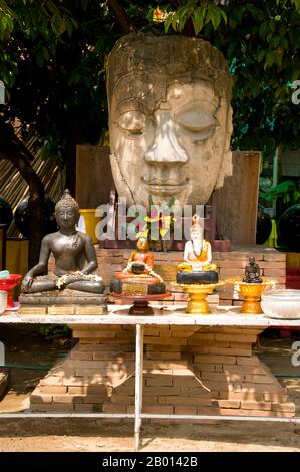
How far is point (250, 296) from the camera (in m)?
5.375
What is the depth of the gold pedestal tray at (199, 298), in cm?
532.0
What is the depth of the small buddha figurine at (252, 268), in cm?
541.4
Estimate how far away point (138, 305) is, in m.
5.297
